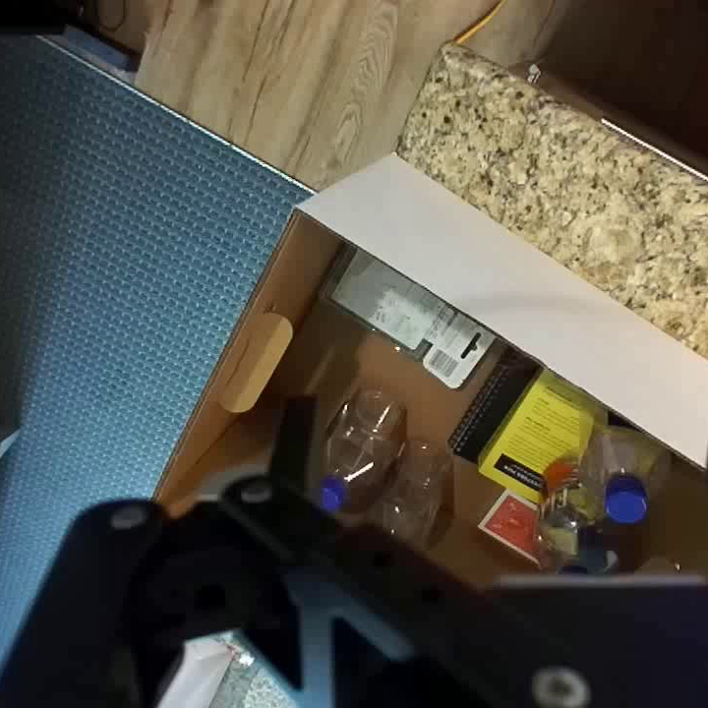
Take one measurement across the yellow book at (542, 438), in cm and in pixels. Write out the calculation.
Actual span ≈ 7.2 cm
Edge pixels: (508, 414), (567, 457)
Span in the image = √((567 − 508)² + (457 − 414)²) = 73 px
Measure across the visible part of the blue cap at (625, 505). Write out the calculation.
Actual span ≈ 3.6 cm
Edge pixels: (625, 474), (625, 523)
Span in the image = 523 − 474 = 49 px
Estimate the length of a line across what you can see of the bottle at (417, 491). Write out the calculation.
Actual span ≈ 5.3 cm
Edge pixels: (395, 480), (441, 503)
Span in the image = √((441 − 395)² + (503 − 480)²) = 51 px
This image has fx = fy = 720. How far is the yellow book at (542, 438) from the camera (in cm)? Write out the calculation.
Depth = focal length × actual span / span in the image = 720 × 7.2 / 73 = 71.0 cm
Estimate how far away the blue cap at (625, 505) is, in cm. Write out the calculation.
Depth = focal length × actual span / span in the image = 720 × 3.6 / 49 = 52.9 cm
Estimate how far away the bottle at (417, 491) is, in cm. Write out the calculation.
Depth = focal length × actual span / span in the image = 720 × 5.3 / 51 = 74.8 cm
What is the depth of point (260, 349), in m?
0.567
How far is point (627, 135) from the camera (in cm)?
63.6
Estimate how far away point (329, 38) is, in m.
1.506
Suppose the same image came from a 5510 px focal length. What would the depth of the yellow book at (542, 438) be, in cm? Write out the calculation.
Depth = focal length × actual span / span in the image = 5510 × 7.2 / 73 = 543.5 cm
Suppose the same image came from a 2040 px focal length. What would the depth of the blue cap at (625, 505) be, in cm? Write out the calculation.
Depth = focal length × actual span / span in the image = 2040 × 3.6 / 49 = 149.9 cm
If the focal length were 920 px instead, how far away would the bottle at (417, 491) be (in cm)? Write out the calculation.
Depth = focal length × actual span / span in the image = 920 × 5.3 / 51 = 95.6 cm
